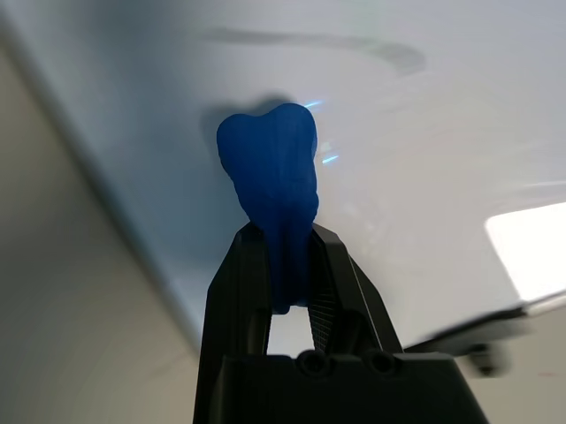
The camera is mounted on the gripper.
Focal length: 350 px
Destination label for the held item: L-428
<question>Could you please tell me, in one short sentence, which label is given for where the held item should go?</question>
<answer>The held item should go to the place labelled L-428.</answer>
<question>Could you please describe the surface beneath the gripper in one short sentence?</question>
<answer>It is a smooth, pale, slightly glossy surface that reflects some light.</answer>
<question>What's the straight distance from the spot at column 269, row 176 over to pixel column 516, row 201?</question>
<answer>0.129 m</answer>
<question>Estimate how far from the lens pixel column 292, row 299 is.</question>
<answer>0.123 m</answer>
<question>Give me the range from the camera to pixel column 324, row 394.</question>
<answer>0.061 m</answer>
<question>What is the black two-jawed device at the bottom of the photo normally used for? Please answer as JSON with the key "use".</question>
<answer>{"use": "gripping and picking up objects"}</answer>
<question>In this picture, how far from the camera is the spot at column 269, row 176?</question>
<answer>0.123 m</answer>
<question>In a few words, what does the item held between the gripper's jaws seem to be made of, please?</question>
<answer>Soft fabric or sponge-like material</answer>
